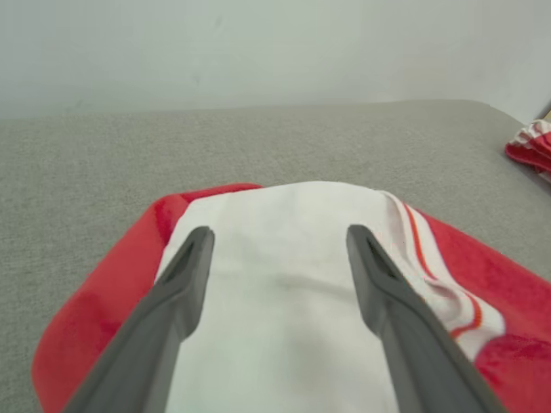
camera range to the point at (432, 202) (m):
0.30
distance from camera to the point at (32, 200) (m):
0.21
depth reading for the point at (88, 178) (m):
0.23
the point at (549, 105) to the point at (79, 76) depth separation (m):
0.67
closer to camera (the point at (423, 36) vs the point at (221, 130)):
point at (221, 130)
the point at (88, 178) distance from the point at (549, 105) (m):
1.43
